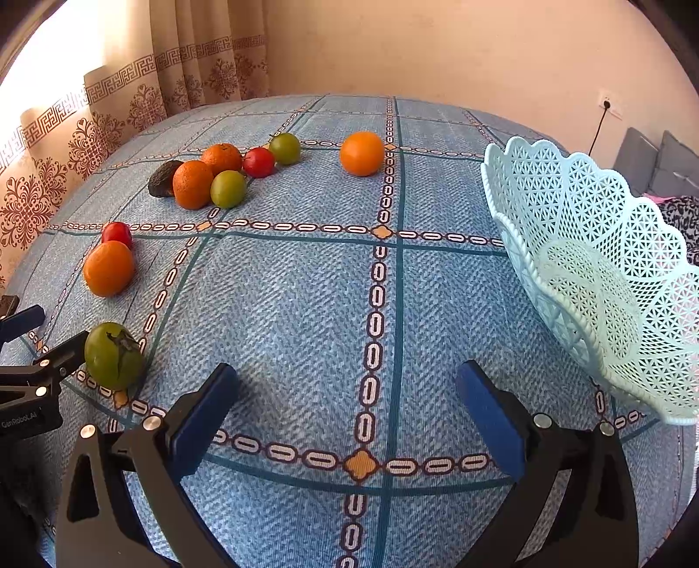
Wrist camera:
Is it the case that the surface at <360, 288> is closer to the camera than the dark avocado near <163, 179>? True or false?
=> True.
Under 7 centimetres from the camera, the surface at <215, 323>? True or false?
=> False.
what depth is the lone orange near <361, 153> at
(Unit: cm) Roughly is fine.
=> 19 centimetres.
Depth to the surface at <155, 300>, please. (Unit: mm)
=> 136 millimetres.
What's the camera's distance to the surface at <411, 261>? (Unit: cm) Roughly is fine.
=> 15 centimetres.
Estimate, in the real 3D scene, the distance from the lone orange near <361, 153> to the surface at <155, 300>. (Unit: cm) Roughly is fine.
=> 18 centimetres.
